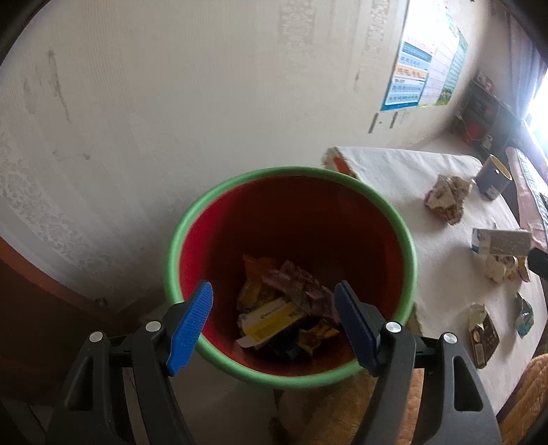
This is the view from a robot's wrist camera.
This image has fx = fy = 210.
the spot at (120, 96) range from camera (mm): 192
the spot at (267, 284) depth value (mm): 346
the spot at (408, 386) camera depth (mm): 39
